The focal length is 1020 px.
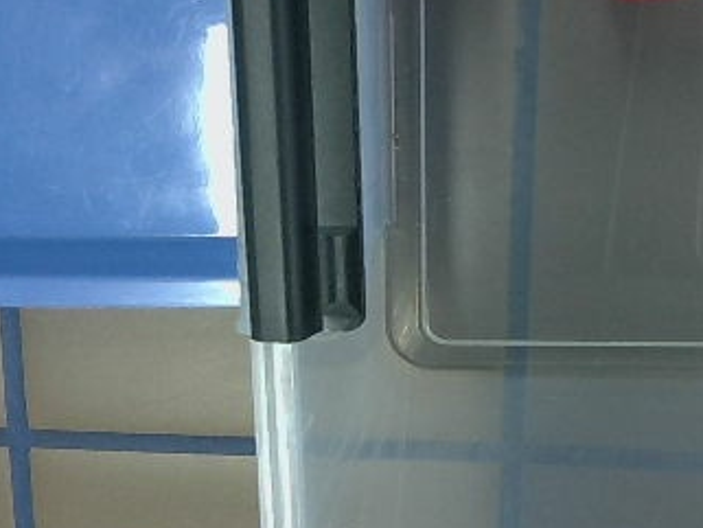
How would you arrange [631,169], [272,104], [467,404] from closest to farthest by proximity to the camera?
[272,104]
[631,169]
[467,404]

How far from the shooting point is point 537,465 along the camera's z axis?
46.2 centimetres

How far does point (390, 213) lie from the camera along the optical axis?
0.453 m

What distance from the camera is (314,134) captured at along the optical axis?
0.276 metres

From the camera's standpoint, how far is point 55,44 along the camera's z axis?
45.0cm

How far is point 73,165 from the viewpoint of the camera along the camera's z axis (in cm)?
46.5

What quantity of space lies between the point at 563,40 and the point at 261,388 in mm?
218

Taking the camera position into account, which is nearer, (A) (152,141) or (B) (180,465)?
(A) (152,141)

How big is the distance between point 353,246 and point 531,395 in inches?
8.41

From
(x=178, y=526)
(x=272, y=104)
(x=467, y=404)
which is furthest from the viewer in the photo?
(x=178, y=526)

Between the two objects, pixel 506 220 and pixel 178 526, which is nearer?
pixel 506 220

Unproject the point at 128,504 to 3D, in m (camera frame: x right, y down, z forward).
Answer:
(-0.110, 0.119, 0.512)

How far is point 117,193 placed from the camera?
0.467m

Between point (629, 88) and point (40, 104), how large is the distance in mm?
261

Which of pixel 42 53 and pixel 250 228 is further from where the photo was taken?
pixel 42 53

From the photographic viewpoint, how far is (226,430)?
1.627 feet

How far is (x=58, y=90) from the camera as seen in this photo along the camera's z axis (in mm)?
456

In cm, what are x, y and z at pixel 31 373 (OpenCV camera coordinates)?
(-15.4, 5.3, 49.7)

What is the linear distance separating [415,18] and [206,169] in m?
0.115

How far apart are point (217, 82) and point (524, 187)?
14.4 cm

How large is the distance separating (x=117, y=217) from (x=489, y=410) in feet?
0.636

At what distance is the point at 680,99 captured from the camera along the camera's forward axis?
43.0 cm

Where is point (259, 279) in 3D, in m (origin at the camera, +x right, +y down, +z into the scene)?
(-0.026, 0.004, 0.285)
